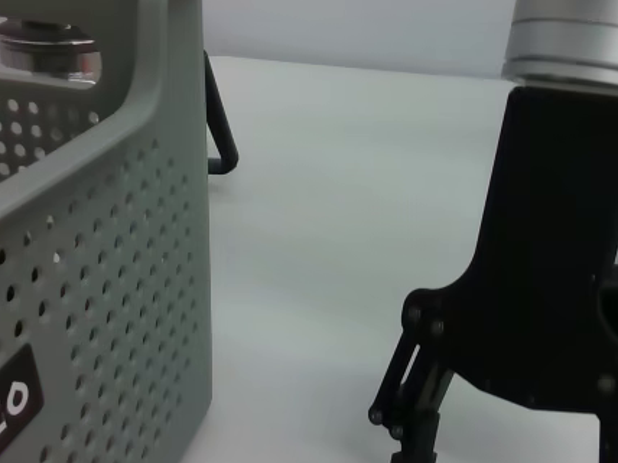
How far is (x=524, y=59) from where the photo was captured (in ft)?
0.810

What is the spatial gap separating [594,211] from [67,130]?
23.3 cm

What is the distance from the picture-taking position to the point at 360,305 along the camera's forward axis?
0.459 metres

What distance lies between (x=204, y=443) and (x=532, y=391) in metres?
0.157

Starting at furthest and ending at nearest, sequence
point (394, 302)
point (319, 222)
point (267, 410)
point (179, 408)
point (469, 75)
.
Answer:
point (469, 75) → point (319, 222) → point (394, 302) → point (267, 410) → point (179, 408)

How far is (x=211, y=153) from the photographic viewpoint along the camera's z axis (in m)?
0.633

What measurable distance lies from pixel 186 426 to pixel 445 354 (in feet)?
0.381

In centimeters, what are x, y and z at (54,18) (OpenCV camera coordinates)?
(-10.1, -8.5, 36.1)

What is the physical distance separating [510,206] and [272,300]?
0.752 ft

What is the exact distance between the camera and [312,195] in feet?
1.934

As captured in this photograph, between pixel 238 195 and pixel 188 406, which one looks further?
pixel 238 195

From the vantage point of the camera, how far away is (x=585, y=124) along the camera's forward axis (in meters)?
0.239

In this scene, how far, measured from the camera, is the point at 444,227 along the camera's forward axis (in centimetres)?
54.2

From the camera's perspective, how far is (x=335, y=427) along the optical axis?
36.8 centimetres

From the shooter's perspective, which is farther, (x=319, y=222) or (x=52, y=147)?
(x=319, y=222)

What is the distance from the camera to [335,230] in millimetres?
541

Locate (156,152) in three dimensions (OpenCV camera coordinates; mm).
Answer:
(-48, -25, 283)
